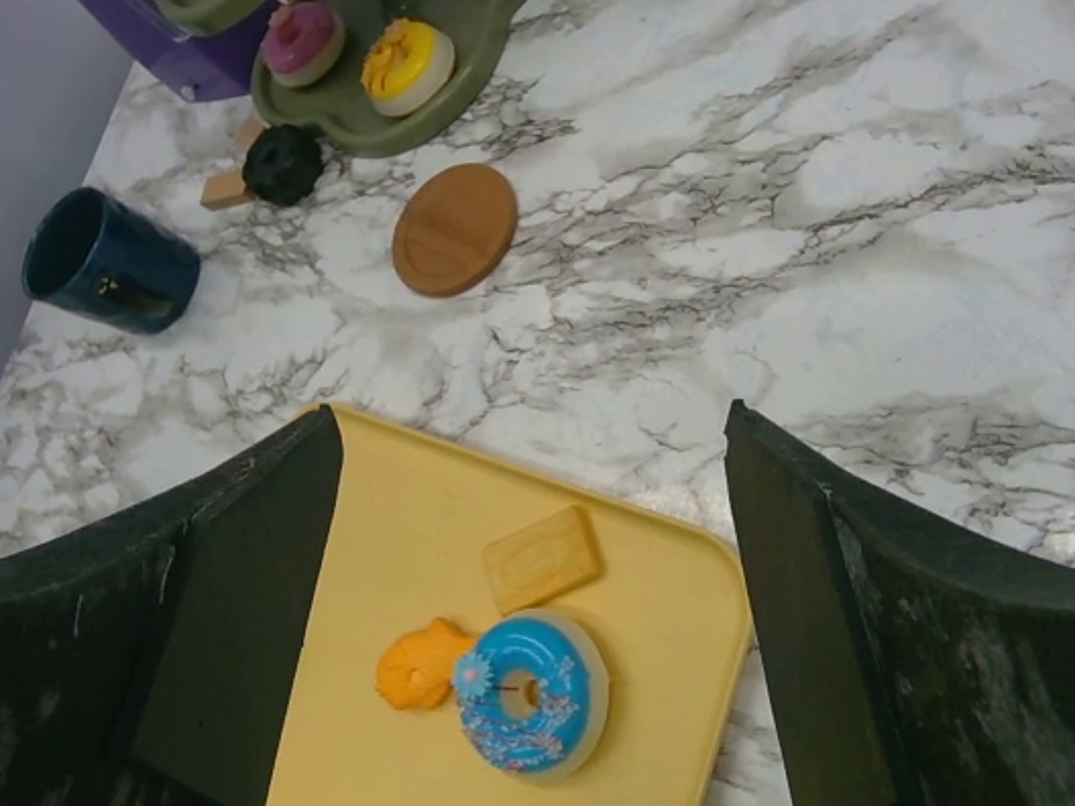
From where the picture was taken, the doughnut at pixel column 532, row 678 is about 34 centimetres away.
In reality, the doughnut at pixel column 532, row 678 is 7 centimetres wide.
